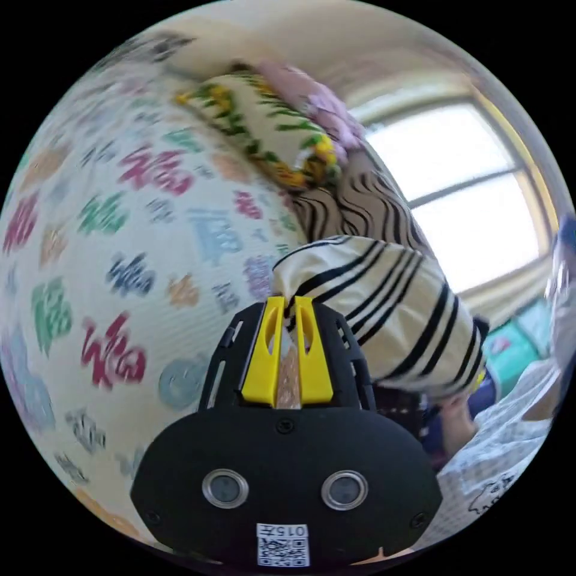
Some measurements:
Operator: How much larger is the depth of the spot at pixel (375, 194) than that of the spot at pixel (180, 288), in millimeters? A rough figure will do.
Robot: 479 millimeters
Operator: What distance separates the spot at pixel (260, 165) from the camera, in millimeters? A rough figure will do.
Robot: 681 millimeters
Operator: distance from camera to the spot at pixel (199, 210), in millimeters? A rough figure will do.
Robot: 339 millimeters
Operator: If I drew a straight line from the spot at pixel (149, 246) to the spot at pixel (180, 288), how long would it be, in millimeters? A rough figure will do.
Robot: 98 millimeters
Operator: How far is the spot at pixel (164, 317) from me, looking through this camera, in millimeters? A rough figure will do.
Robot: 216 millimeters
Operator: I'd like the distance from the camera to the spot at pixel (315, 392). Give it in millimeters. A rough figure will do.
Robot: 62 millimeters
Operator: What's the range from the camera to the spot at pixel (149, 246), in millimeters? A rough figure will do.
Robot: 225 millimeters
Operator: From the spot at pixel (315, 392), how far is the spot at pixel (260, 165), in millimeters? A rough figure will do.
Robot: 933 millimeters
